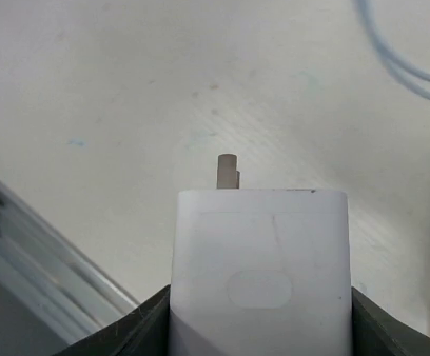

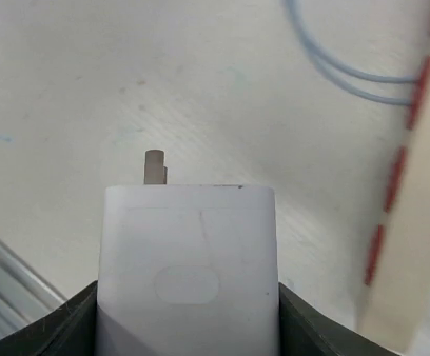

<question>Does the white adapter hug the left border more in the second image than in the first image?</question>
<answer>Yes.</answer>
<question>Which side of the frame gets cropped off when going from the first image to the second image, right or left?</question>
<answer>Left.</answer>
